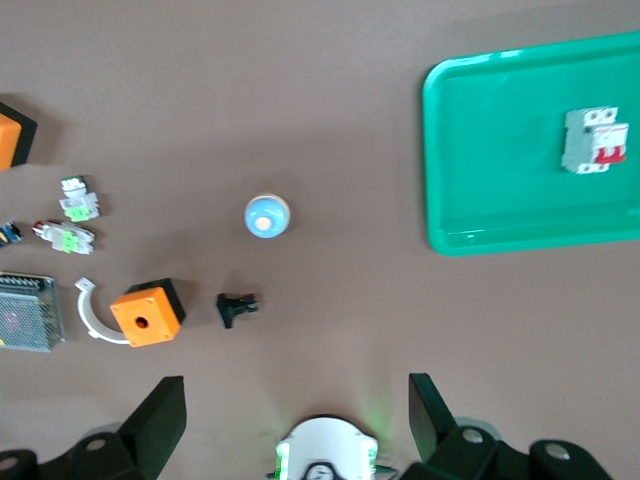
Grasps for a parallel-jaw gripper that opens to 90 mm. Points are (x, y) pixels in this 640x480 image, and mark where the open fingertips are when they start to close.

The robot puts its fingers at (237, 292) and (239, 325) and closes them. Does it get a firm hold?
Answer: Yes

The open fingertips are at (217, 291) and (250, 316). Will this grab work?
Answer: Yes

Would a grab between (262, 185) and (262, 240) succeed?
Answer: Yes

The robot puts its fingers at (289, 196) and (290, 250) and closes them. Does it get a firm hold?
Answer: No

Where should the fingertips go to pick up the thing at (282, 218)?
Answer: [[243, 199], [292, 227]]

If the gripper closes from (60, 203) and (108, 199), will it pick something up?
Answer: Yes

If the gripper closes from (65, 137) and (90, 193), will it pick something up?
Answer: No

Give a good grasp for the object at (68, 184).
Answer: [[70, 169], [89, 222]]

